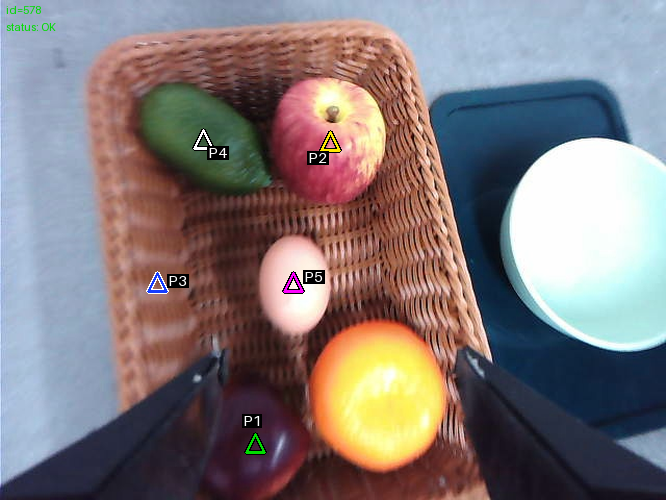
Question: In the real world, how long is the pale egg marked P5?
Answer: That's around 6 centimetres.

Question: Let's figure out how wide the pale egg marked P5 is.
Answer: 4 centimetres or so.

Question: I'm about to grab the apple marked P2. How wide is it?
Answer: Roughly 7 centimetres.

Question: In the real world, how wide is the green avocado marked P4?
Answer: It measures about 5 centimetres.

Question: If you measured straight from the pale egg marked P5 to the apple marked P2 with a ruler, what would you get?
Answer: Just about 8 centimetres.

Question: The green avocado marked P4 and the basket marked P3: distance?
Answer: Just about 9 centimetres.

